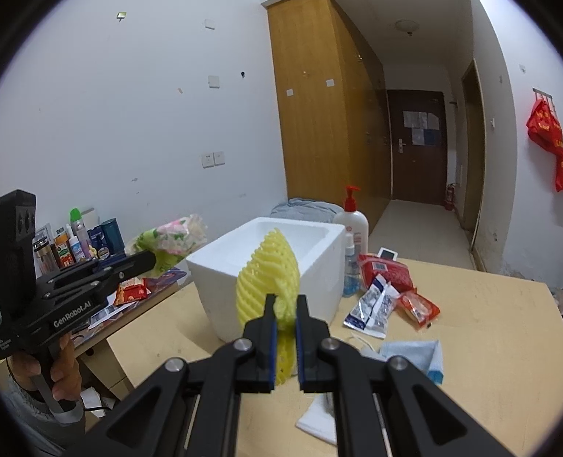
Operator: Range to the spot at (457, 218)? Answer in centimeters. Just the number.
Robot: 265
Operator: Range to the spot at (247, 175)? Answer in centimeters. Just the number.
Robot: 157
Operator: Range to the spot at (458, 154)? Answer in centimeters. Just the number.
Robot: 262
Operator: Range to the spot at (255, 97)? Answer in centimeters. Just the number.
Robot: 150
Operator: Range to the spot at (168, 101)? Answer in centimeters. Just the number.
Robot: 97
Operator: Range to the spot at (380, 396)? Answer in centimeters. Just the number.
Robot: 5
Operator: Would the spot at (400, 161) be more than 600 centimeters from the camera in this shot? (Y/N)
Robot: N
